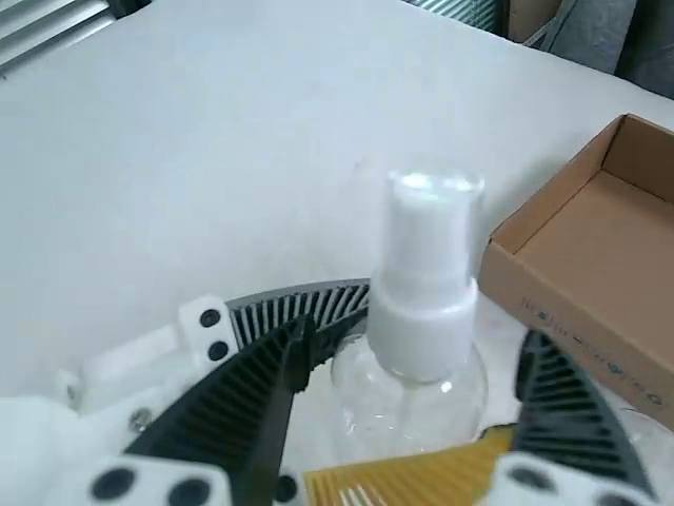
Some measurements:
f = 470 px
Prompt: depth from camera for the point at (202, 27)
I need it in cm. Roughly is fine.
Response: 53 centimetres

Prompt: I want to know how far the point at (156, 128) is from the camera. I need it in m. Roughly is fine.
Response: 0.45 metres

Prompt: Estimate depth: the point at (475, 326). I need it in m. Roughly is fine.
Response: 0.31 metres

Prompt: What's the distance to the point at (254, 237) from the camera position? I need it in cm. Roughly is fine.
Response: 36 centimetres

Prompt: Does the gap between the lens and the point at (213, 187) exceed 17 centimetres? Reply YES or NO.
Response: YES

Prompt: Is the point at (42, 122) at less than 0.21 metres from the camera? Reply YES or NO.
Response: NO

